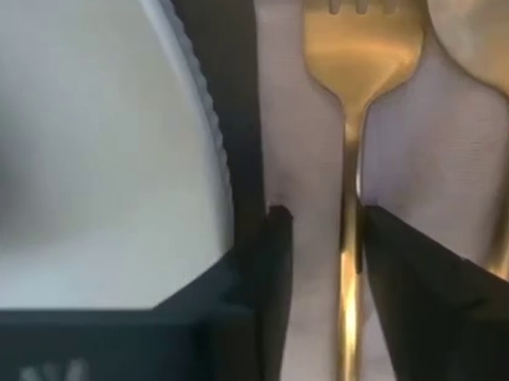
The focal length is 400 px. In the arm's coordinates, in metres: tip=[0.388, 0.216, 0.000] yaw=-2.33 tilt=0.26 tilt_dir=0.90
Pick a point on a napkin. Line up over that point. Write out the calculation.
Napkin: at (446, 182)
Where the gripper would land: (335, 226)
Offset right in the image ≈ 0.027 m
Offset up in the image ≈ 0.017 m
Image right, in the arm's axes = (cos(yaw), sin(yaw)) = (cos(-2.33), sin(-2.33)) = (-0.688, -0.725)
Image up, in the arm's axes = (-sin(yaw), cos(yaw)) = (0.725, -0.688)
Move = offset right · image right + offset up · image up = 0.027 · (-0.688, -0.725) + 0.017 · (0.725, -0.688) = (-0.006, -0.031) m
New position = tip + move = (0.388, 0.216) + (-0.006, -0.031) = (0.382, 0.185) m
Distance to move = √((-0.006)² + (-0.031)²) = 0.032 m
Lined up already (within 0.02 m)? 0.032 ≥ 0.02, so no
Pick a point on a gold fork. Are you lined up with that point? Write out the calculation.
Gold fork: at (354, 45)
Where the gripper would land: (335, 226)
Offset right in the image ≈ 0.003 m
Offset up in the image ≈ 0.047 m
Image right, in the arm's axes = (cos(yaw), sin(yaw)) = (cos(-2.33), sin(-2.33)) = (-0.688, -0.725)
Image up, in the arm's axes = (-sin(yaw), cos(yaw)) = (0.725, -0.688)
Move = offset right · image right + offset up · image up = 0.003 · (-0.688, -0.725) + 0.047 · (0.725, -0.688) = (0.032, -0.035) m
New position = tip + move = (0.388, 0.216) + (0.032, -0.035) = (0.420, 0.181) m
Distance to move = √(0.032² + (-0.035)²) = 0.047 m
Lined up (within 0.02 m)? 0.047 ≥ 0.02, so no
